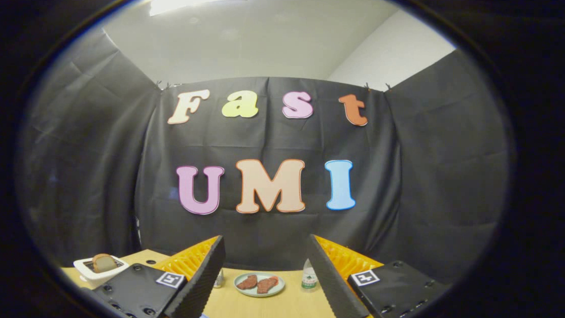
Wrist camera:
Compared with the small bottle at (309, 279), the spot at (401, 236) is farther from the lens by 0.27 meters.
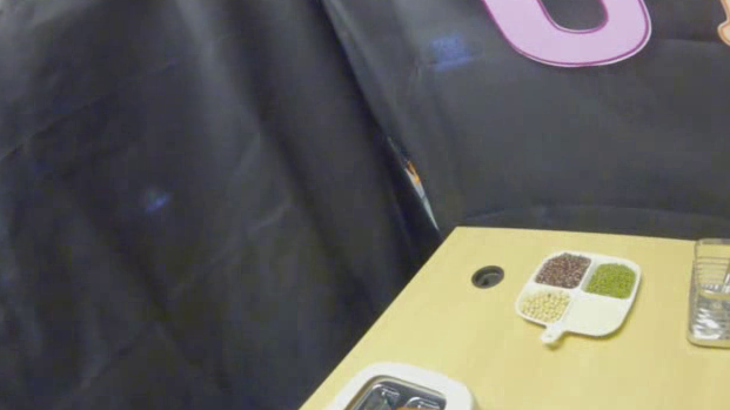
Compared with the spot at (667, 381), the divided dish at (582, 295) is farther from the lens by 0.16 meters.
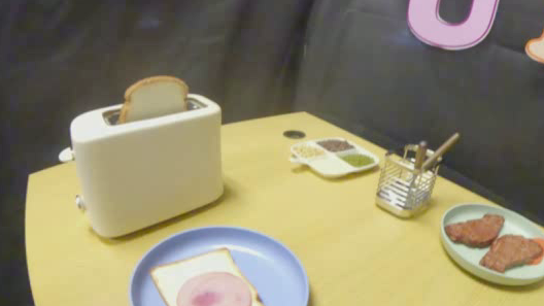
Compared with the bread at (208, 297), the blue plate at (268, 268) is farther from the lens by 0.06 meters.
